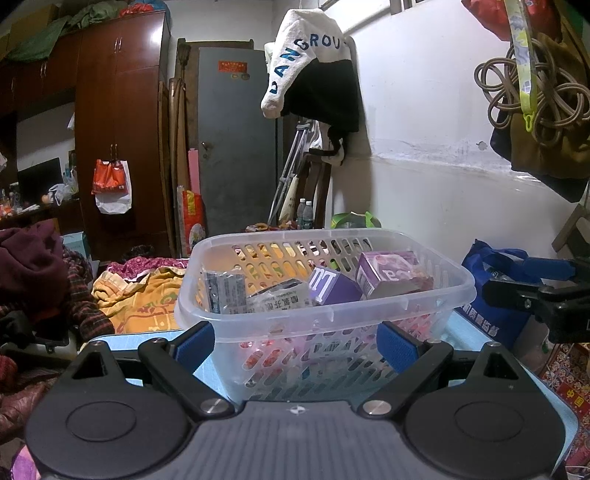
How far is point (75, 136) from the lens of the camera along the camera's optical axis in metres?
1.555

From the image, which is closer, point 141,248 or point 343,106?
point 343,106

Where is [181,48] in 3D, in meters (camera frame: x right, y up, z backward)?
(-1.134, 2.137, -1.963)

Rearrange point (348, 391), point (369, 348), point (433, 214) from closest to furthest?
1. point (369, 348)
2. point (348, 391)
3. point (433, 214)

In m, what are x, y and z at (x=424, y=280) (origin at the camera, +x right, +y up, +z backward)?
(0.131, -0.019, -0.257)

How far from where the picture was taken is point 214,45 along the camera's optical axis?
2032mm

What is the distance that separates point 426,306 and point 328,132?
3.864ft

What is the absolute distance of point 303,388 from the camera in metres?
0.253

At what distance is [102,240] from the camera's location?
1.951 m

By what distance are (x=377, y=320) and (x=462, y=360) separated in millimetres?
123

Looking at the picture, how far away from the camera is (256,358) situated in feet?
0.703

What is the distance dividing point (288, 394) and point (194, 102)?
264.1 centimetres

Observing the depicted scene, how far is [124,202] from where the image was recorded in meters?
1.877

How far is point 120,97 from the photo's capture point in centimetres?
158.7

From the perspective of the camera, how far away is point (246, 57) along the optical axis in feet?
6.746

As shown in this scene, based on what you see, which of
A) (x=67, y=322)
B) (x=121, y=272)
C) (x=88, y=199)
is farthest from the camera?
(x=88, y=199)

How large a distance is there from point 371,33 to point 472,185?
2.929 ft

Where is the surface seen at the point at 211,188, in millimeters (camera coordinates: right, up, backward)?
(-786, 692, -2457)

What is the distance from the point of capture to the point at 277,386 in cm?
24.1

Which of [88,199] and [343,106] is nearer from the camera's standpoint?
[343,106]

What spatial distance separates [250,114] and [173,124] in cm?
73.4

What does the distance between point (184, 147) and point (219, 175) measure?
1.415 feet

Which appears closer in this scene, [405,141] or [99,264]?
[405,141]
